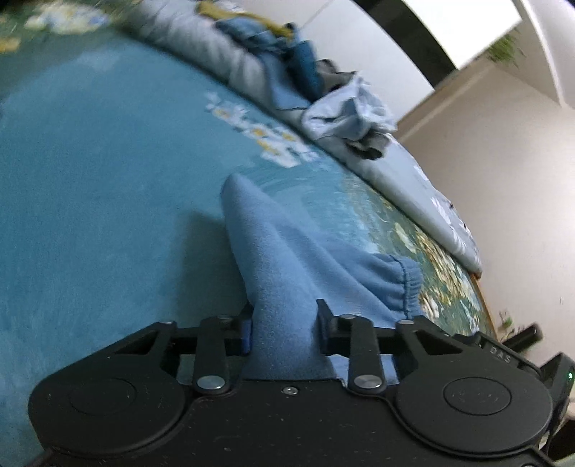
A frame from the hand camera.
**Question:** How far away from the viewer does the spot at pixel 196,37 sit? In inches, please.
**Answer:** 13.7 inches

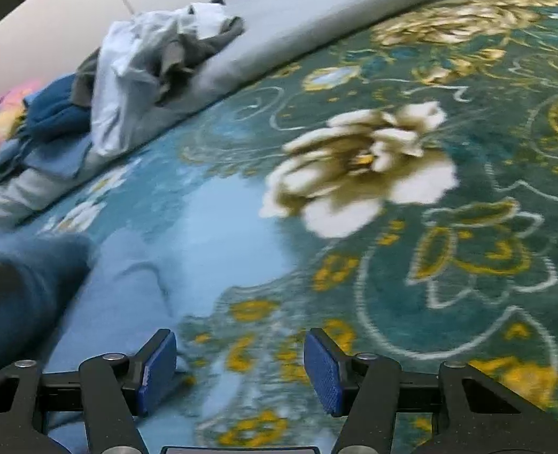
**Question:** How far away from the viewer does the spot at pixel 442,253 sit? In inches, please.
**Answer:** 7.7 inches

